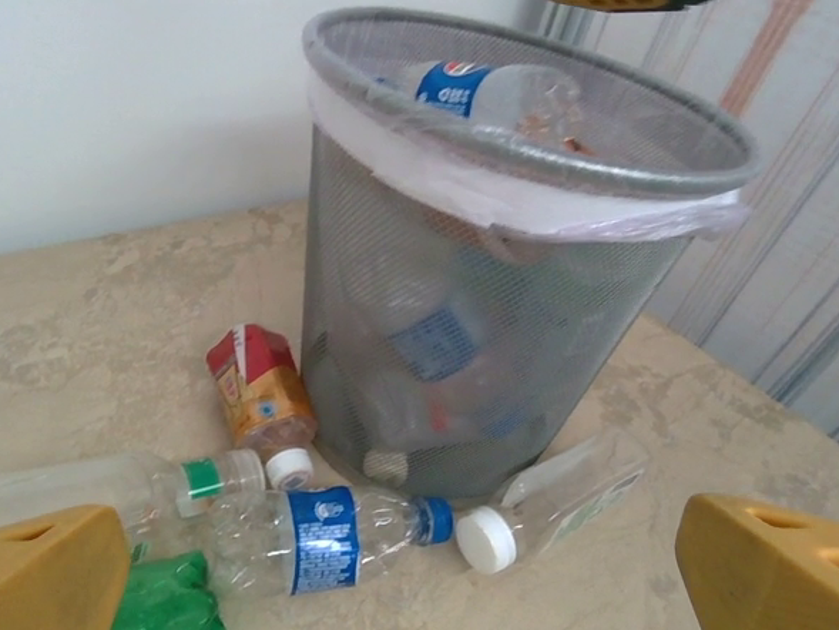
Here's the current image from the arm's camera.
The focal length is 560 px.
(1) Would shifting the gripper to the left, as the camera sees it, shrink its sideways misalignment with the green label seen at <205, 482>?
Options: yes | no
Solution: yes
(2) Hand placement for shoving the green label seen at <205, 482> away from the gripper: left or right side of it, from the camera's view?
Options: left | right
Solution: right
